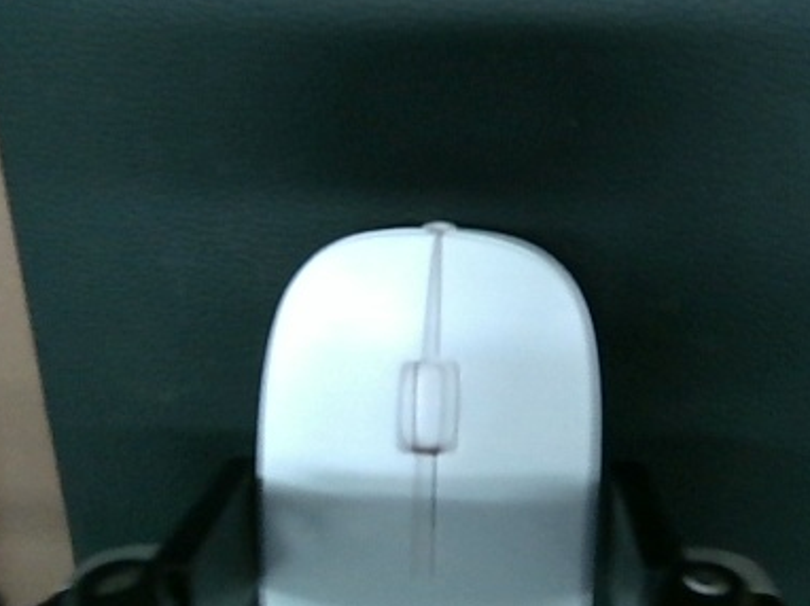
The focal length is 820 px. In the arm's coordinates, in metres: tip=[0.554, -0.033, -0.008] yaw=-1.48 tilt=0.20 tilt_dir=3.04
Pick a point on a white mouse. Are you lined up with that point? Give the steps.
White mouse: pixel (429, 452)
Going straight down, the gripper lands at: (434, 497)
Error right in the picture: about 0.002 m
Error up in the picture: about 0.024 m
Picture right, in the arm's axes = (cos(yaw), sin(yaw)) = (cos(-1.48), sin(-1.48)) = (0.091, -0.996)
Picture up, in the arm's axes = (-sin(yaw), cos(yaw)) = (0.996, 0.091)
Move = error right * picture right + error up * picture up = 0.002 * (0.091, -0.996) + 0.024 * (0.996, 0.091) = (0.024, 0.000) m
New position = tip + move = (0.554, -0.033) + (0.024, 0.000) = (0.578, -0.033) m
Length of the move = sqrt(0.024^2 + 0.000^2) = 0.024 m
Lined up (within 0.02 m)? 0.024 >= 0.02, so no
